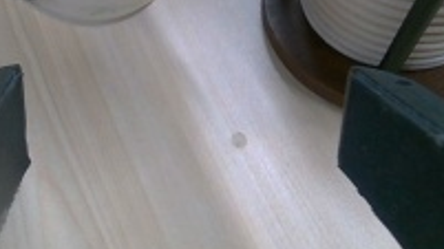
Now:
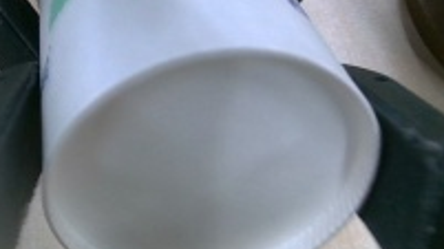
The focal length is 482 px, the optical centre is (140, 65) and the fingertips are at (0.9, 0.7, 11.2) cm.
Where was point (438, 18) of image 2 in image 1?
[291, 47]
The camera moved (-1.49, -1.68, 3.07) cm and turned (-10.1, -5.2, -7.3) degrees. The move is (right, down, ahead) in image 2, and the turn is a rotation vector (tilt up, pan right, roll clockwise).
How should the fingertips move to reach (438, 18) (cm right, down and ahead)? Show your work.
Same point in image 1: (291, 47)
Lens distortion: small
Corrected for the turn = (291, 47) rotated by (10.1, 5.2, 7.3) degrees = (351, -18)
Shift in x = 351 - 438 = -87 px
Pixels from centre = 351 - 140 = 211 px
Depth = (focal length * move right - pixels from centre * move ahead) / shift = (482 * (-1.49) - 211 * 3.07) / (-87) = (-718.18 - 647.77) / (-87) = -1365.95 / (-87) = 15.7 cm
Right of the camera = (x - centre x) * depth / focal length = (438 - 140) * 15.7 / 482 = 9.7 cm
Down from the camera = (y - centre y) * depth / focal length = (18 - 65) * 15.7 / 482 = -1.5 cm
From the fingertips = (right, down, depth) - fingertips = (9.7, -1.5, 15.7) - (0.9, 0.7, 11.2) = (8.8, -2.2, 4.5) cm
If I closed now, would that point be between the fingertips? no
